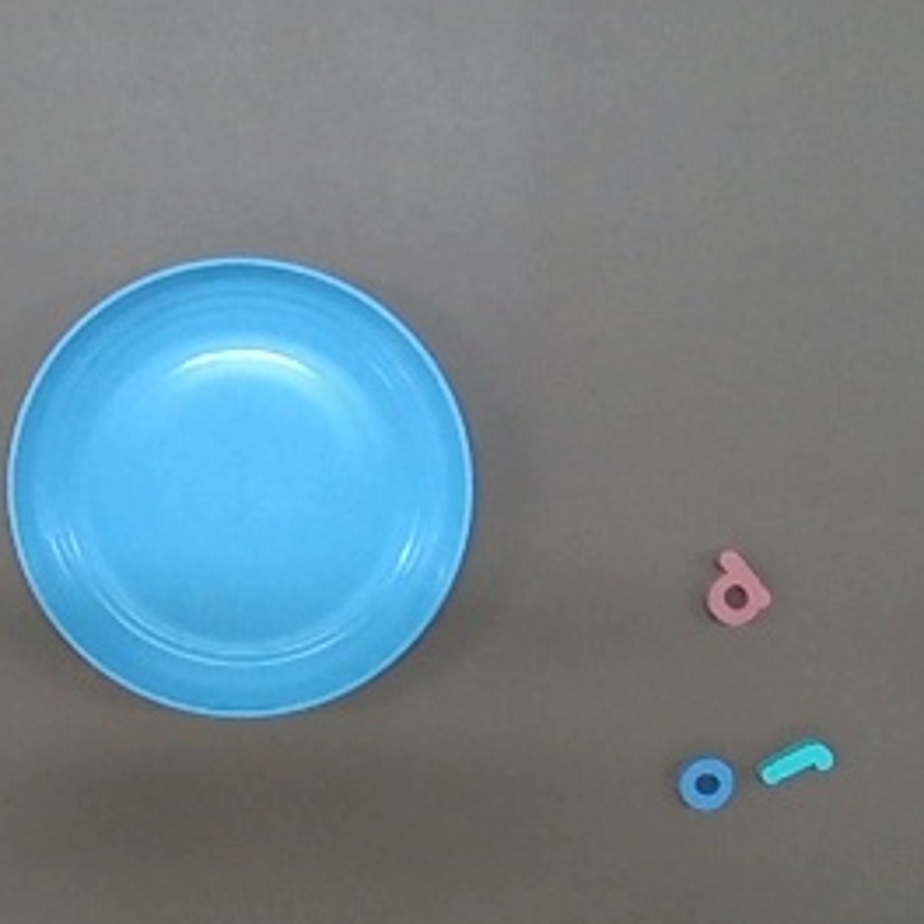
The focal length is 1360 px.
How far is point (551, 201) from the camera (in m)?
0.58
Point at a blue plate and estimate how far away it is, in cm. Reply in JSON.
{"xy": [243, 456], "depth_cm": 59.7}
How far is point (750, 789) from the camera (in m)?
0.63
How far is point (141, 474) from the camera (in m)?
0.60
